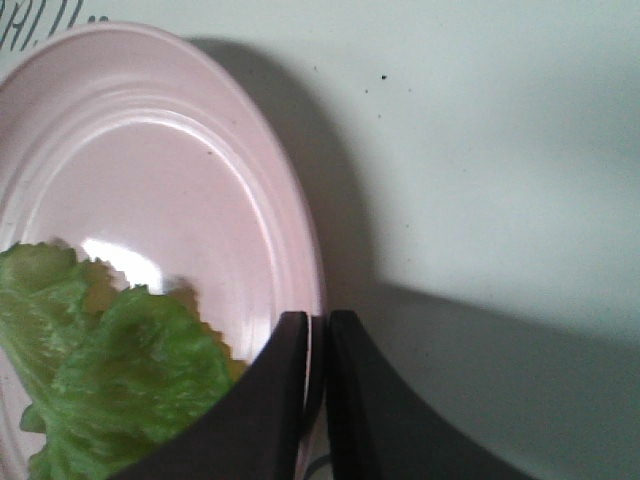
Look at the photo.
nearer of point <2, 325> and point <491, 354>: point <491, 354>
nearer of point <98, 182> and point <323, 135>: point <323, 135>
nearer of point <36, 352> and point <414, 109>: point <414, 109>
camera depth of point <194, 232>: 0.170 m
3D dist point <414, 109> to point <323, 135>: 0.032 m
